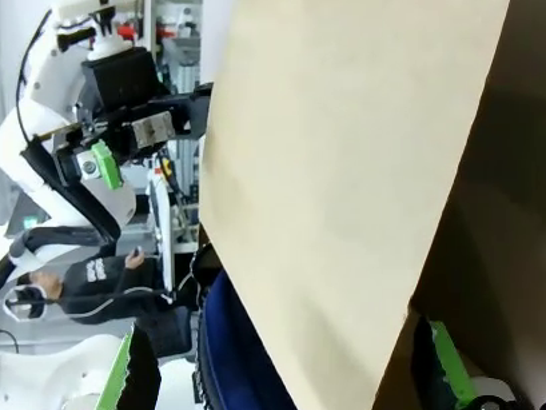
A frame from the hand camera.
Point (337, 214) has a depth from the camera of 15 cm.
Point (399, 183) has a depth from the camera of 12 cm.
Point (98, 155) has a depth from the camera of 33 cm.
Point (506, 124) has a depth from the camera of 18 cm.
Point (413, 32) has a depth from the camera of 13 cm.
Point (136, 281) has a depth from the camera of 263 cm.
